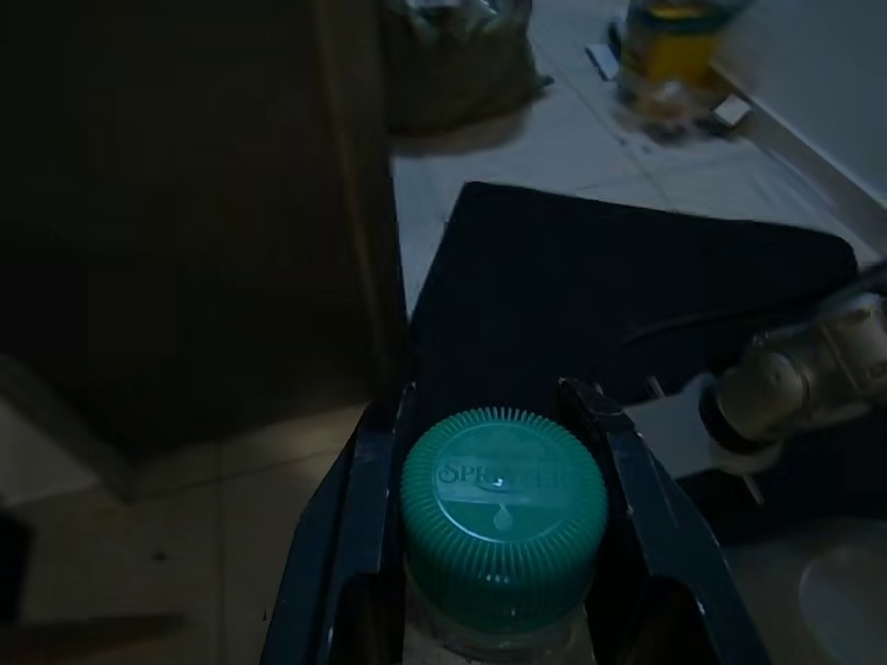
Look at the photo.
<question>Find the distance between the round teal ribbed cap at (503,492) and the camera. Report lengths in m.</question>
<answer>0.07 m.</answer>
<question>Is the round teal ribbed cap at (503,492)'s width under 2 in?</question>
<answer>Yes.</answer>
